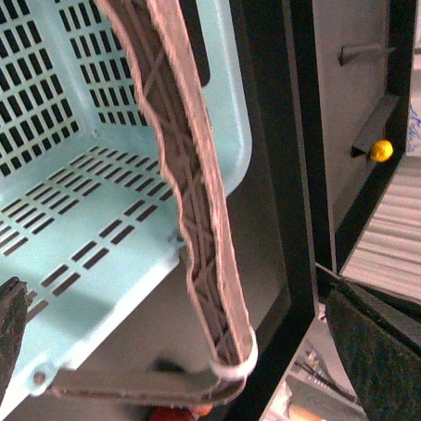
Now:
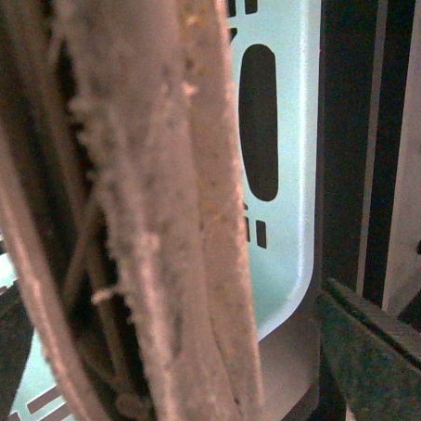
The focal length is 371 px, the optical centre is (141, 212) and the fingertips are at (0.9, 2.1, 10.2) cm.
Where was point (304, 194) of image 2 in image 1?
[231, 71]
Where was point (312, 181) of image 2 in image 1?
[235, 57]
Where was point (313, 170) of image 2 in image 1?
[234, 46]
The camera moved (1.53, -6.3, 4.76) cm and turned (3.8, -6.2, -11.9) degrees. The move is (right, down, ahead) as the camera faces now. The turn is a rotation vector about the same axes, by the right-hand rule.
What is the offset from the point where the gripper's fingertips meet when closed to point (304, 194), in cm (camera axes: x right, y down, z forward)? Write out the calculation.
In image 1: (231, 71)
Lens distortion: small
Corrected for the turn = (231, 71) rotated by (-3.8, 6.2, 11.9) degrees = (298, 120)
Disparity in y = 120 - 194 = -74 px
Pixels from centre = 120 - 212 = -92 px
Depth = (focal length × move down - pixels from centre × move ahead) / disparity = (371 × (-6.3) - (-92) × 4.76) / (-74) = (-2337.3 - (-437.92)) / (-74) = -1899.38 / (-74) = 25.7 cm
Right of the camera = (x - centre x) × depth / focal length = (304 - 141) × 25.7 / 371 = 11.3 cm
Down from the camera = (y - centre y) × depth / focal length = (194 - 212) × 25.7 / 371 = -1.2 cm
From the fingertips = (right, down, depth) - fingertips = (11.3, -1.2, 25.7) - (0.9, 2.1, 10.2) = (10.4, -3.3, 15.5) cm
Between the fingers? no
